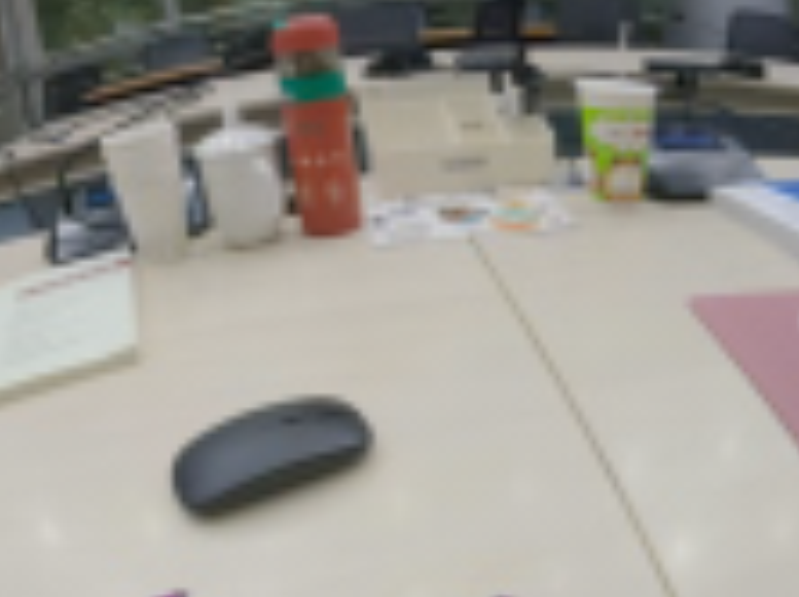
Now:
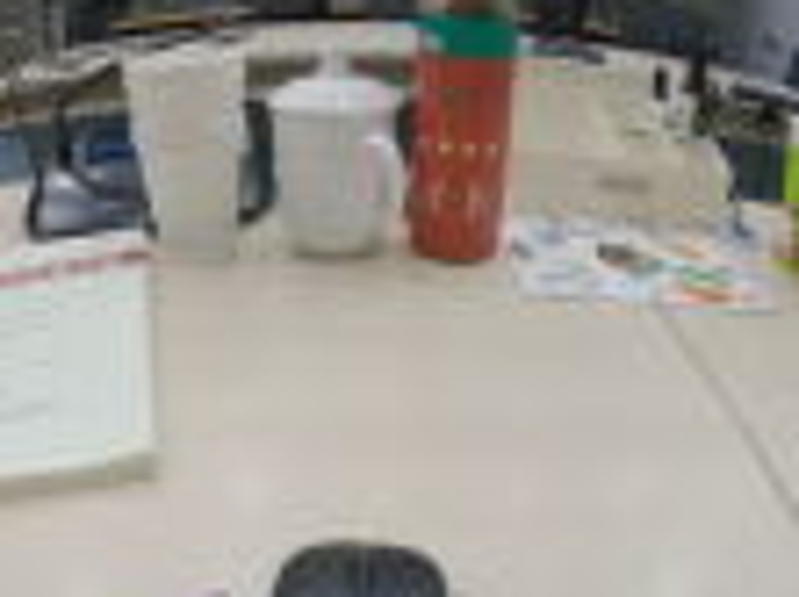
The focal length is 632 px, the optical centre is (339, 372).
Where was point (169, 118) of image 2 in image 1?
[133, 173]
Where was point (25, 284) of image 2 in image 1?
[52, 290]
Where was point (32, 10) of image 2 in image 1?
[10, 88]
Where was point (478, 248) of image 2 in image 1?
[344, 223]
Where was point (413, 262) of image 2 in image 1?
[304, 240]
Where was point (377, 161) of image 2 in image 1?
[263, 179]
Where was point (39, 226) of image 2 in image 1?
[58, 256]
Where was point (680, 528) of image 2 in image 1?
[436, 346]
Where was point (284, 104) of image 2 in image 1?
[205, 151]
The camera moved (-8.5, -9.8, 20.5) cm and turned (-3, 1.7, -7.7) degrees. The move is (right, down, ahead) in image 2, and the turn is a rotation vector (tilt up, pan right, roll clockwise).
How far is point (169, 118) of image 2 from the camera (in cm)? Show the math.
In image 1: (133, 173)
Lens distortion: too large to triangulate
Estimated depth: about 35.5 cm
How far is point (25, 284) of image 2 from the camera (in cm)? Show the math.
In image 1: (52, 290)
Lens distortion: too large to triangulate
Estimated depth: about 38.4 cm
